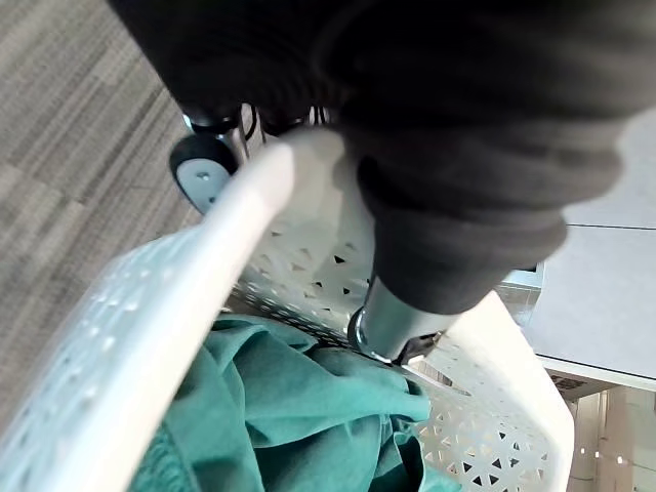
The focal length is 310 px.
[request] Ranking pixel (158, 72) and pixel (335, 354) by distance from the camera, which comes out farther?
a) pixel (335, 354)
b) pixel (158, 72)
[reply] a
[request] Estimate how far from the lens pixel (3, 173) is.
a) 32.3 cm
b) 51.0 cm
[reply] b
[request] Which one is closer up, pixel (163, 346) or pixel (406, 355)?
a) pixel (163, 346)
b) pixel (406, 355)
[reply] a
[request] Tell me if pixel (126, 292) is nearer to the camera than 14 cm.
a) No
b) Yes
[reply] b
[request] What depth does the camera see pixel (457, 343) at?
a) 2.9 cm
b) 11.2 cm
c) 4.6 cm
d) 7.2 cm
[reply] b
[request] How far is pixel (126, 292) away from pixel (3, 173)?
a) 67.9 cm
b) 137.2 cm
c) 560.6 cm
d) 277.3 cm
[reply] a
